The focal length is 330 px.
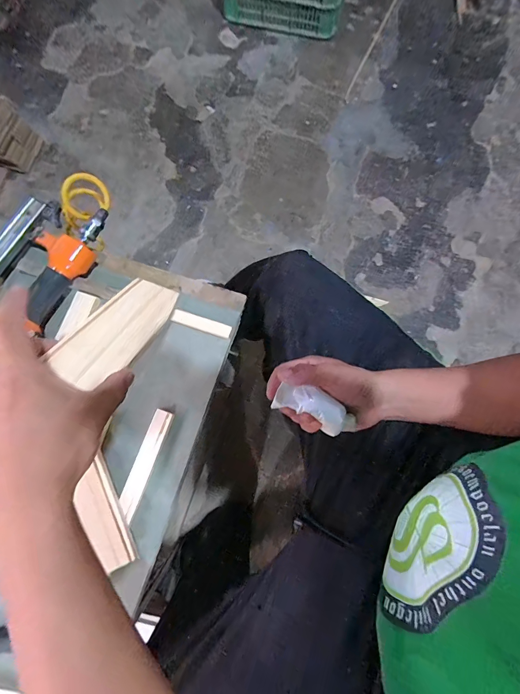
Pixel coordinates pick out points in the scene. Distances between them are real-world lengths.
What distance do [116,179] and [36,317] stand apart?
32.66 inches

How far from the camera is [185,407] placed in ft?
1.566

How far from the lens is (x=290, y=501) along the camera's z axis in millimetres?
897

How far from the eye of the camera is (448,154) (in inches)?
42.65

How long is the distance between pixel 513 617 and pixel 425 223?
1054 mm

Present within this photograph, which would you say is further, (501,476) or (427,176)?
(427,176)

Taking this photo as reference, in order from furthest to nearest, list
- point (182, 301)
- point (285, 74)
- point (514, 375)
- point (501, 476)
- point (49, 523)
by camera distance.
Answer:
1. point (285, 74)
2. point (182, 301)
3. point (514, 375)
4. point (501, 476)
5. point (49, 523)

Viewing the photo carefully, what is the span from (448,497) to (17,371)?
0.368 meters

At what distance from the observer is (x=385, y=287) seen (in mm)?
1004

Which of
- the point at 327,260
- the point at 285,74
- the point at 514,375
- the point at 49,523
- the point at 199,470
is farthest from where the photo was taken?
the point at 285,74

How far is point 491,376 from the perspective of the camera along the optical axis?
378 mm

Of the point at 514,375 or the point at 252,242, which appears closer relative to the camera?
the point at 514,375

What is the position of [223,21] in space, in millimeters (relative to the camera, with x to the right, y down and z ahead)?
(-139, -1226, 1258)

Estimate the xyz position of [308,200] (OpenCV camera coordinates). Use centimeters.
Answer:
(15.3, -46.1, 104.7)

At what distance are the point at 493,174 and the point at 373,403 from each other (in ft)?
3.573

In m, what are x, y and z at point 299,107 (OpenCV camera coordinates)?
(0.135, -0.829, 1.155)

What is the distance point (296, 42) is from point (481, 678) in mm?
1665

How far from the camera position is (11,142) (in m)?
1.034

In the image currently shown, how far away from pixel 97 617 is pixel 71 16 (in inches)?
74.58

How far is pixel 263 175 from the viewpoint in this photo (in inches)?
42.88

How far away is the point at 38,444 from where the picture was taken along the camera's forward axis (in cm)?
23.5

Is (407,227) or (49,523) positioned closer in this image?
(49,523)

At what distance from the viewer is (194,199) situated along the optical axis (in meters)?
1.082
